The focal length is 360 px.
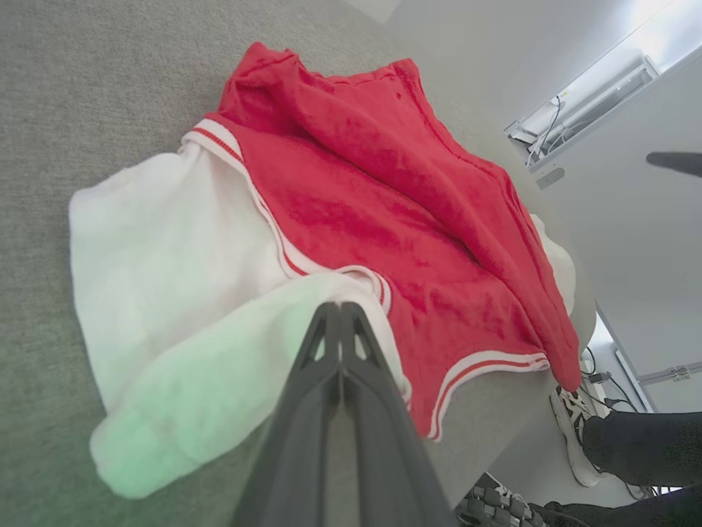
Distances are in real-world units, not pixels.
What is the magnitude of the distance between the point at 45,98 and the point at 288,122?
0.107m

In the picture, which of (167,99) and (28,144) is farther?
(167,99)

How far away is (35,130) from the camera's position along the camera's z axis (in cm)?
12.8

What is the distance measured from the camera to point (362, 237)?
20.4 centimetres

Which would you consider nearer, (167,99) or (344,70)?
(167,99)

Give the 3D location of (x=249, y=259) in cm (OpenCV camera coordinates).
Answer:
(-4.3, -0.2, 15.0)

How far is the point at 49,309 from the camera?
0.111 metres

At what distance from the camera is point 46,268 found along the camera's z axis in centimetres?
11.4

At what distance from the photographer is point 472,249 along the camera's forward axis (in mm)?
267

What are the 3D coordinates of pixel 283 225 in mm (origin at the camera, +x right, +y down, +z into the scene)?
(-32, -18, 169)

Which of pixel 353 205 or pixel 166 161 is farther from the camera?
pixel 353 205

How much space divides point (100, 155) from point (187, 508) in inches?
5.28

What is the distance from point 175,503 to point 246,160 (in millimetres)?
139

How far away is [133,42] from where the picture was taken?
172mm

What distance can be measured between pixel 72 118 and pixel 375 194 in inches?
5.99

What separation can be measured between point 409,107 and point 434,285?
16.8 centimetres

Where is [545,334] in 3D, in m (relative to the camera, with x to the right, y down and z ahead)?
(0.154, 0.056, 0.286)

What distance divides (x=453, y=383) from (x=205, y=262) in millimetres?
160

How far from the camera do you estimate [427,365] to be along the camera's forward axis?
0.204m

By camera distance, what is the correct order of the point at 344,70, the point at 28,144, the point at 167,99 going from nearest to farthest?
1. the point at 28,144
2. the point at 167,99
3. the point at 344,70

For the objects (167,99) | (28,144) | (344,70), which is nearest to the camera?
(28,144)

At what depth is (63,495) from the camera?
9.9cm

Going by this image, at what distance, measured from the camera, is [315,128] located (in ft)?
0.645
